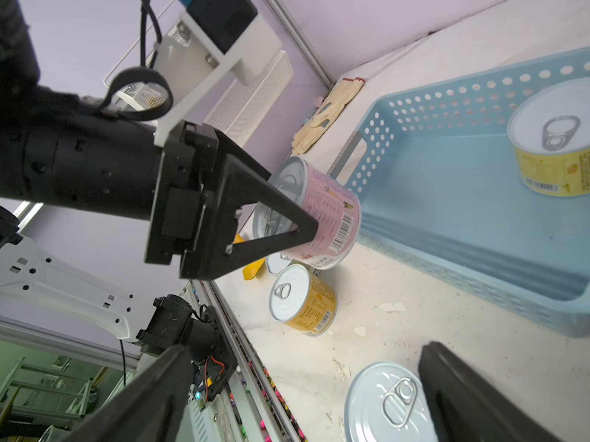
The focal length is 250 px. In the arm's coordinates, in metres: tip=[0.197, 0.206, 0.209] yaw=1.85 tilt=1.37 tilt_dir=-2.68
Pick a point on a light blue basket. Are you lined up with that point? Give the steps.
Light blue basket: pixel (536, 252)
Spot straight below the gripper: (468, 437)
Error right in the image ≈ 0.112 m
Error up in the image ≈ 0.111 m
Image right, in the arm's axes = (cos(yaw), sin(yaw)) = (cos(1.85), sin(1.85)) = (-0.276, 0.961)
Image up, in the arm's axes = (-sin(yaw), cos(yaw)) = (-0.961, -0.276)
Move = error right * image right + error up * image up = 0.112 * (-0.276, 0.961) + 0.111 * (-0.961, -0.276) = (-0.138, 0.077) m
Goal = tip + move = (0.197, 0.206) + (-0.138, 0.077) = (0.059, 0.283) m
Length of the move = sqrt((-0.138)^2 + 0.077^2) = 0.158 m
Lined up (within 0.02 m)? 0.158 >= 0.02, so no
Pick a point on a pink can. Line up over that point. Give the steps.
Pink can: pixel (310, 188)
Spot straight below the gripper: (468, 437)
Error right in the image ≈ 0.000 m
Error up in the image ≈ 0.109 m
Image right, in the arm's axes = (cos(yaw), sin(yaw)) = (cos(1.85), sin(1.85)) = (-0.276, 0.961)
Image up, in the arm's axes = (-sin(yaw), cos(yaw)) = (-0.961, -0.276)
Move = error right * image right + error up * image up = 0.000 * (-0.276, 0.961) + 0.109 * (-0.961, -0.276) = (-0.105, -0.030) m
Goal = tip + move = (0.197, 0.206) + (-0.105, -0.030) = (0.092, 0.176) m
Length of the move = sqrt((-0.105)^2 + (-0.030)^2) = 0.109 m
Lined up before the move (within 0.02 m)? 0.109 >= 0.02, so no
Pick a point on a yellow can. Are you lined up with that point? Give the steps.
Yellow can: pixel (303, 300)
Spot straight below the gripper: (468, 437)
Error right in the image ≈ -0.118 m
Error up in the image ≈ 0.128 m
Image right, in the arm's axes = (cos(yaw), sin(yaw)) = (cos(1.85), sin(1.85)) = (-0.276, 0.961)
Image up, in the arm's axes = (-sin(yaw), cos(yaw)) = (-0.961, -0.276)
Move = error right * image right + error up * image up = -0.118 * (-0.276, 0.961) + 0.128 * (-0.961, -0.276) = (-0.090, -0.149) m
Goal = tip + move = (0.197, 0.206) + (-0.090, -0.149) = (0.107, 0.057) m
Length of the move = sqrt((-0.090)^2 + (-0.149)^2) = 0.174 m
Lined up (within 0.02 m)? 0.174 >= 0.02, so no
